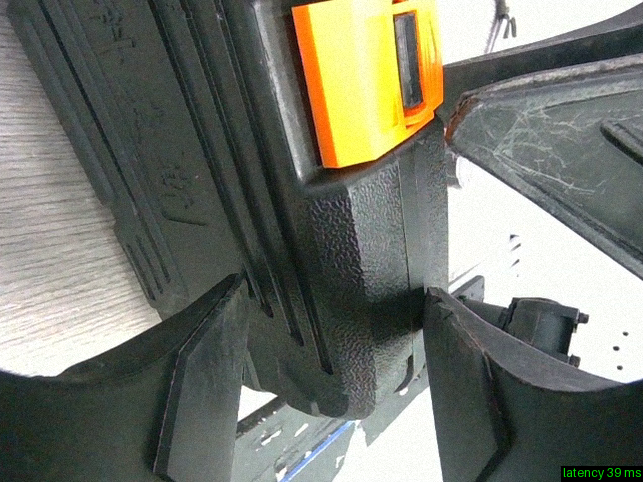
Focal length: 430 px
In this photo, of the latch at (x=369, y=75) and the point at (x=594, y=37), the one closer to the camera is the latch at (x=369, y=75).
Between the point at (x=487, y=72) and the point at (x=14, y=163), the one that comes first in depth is the point at (x=487, y=72).
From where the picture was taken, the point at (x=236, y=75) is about 4.0 in away.
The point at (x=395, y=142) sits 4.3 in from the camera.
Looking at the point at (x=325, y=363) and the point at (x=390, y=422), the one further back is the point at (x=390, y=422).
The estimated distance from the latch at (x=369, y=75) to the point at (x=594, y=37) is 3.1 in.
